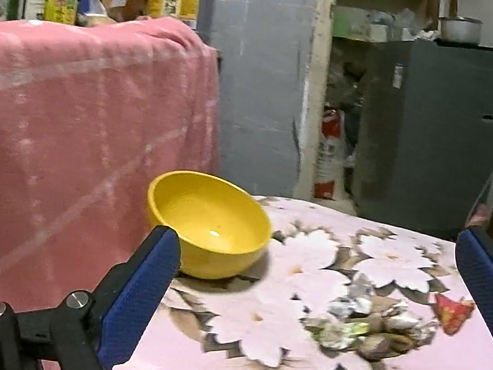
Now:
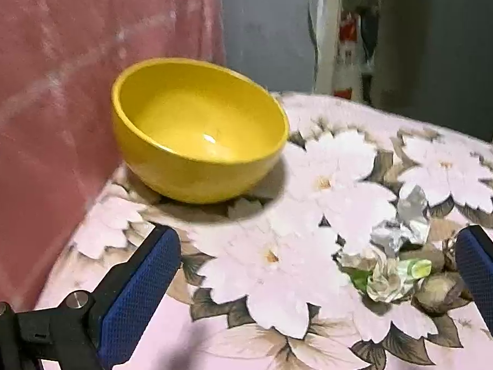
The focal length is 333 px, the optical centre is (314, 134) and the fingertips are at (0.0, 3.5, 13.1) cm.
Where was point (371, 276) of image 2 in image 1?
[323, 331]
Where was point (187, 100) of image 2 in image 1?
[198, 203]
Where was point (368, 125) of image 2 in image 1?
[334, 227]
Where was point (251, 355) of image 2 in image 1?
out of view
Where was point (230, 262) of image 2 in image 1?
[229, 319]
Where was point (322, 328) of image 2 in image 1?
[290, 362]
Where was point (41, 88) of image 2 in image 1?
[100, 190]
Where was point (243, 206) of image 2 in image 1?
[237, 283]
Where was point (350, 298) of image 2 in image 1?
[310, 346]
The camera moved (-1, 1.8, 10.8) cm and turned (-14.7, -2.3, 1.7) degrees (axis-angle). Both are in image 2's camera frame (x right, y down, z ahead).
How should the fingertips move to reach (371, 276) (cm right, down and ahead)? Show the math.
In image 1: (323, 331)
Lens distortion: too large to triangulate
Estimated depth ≈ 18.7 cm
Right of the camera ≈ 3.5 cm
Down from the camera ≈ 8.6 cm
From the fingertips = (right, down, depth) - fingertips = (3.5, 8.6, 18.7) - (0.0, 3.5, 13.1) = (3.5, 5.1, 5.6) cm
Would closing now pinch that exact spot? no
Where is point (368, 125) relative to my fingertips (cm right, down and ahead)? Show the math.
In image 1: (334, 227)
Lens distortion: small
With the camera's turn undone = (334, 227) rotated by (14.7, 2.3, -1.7) degrees = (348, 139)
Parallax in x = 348 - 368 = -20 px
Pixels from centre = 348 - 314 = 34 px
Depth = (focal length · move right - pixels from centre · move ahead) / parallax = (333 · (-1) - 34 · 10.8) / (-20) = (-333 - 367.2) / (-20) = -700.2 / (-20) = 35.0 cm
Right of the camera = (x - centre x) · depth / focal length = (368 - 314) · 35.0 / 333 = 5.7 cm
Down from the camera = (y - centre y) · depth / focal length = (125 - 134) · 35.0 / 333 = -0.9 cm
From the fingertips = (right, down, depth) - fingertips = (5.7, -0.9, 35.0) - (0.0, 3.5, 13.1) = (5.7, -4.4, 21.9) cm
Would closing now pinch that exact spot? no
